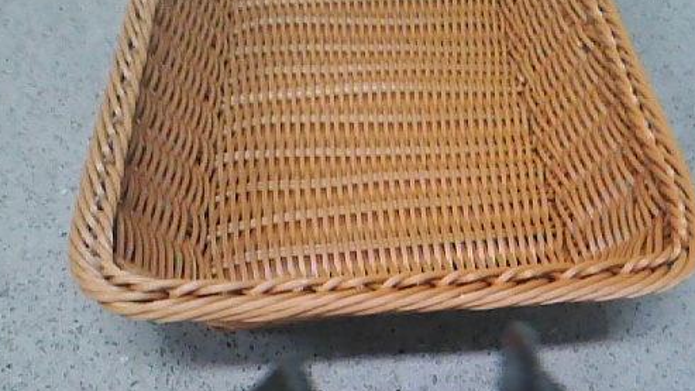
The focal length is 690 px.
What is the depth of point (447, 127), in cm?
37.5
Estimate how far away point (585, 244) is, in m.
0.321
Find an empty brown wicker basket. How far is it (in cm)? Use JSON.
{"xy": [391, 281], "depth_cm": 24.9}
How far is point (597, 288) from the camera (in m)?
0.254
